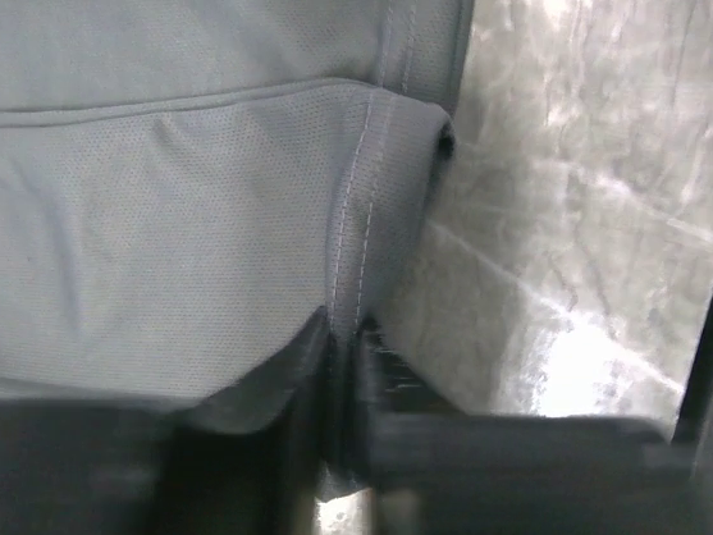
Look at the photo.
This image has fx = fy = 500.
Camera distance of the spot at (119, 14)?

16 cm

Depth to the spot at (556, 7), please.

13 cm

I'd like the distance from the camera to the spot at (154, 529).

3 cm

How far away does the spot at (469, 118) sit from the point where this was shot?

14 cm

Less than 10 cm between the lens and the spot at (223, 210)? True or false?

False

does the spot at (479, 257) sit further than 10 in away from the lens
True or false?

False

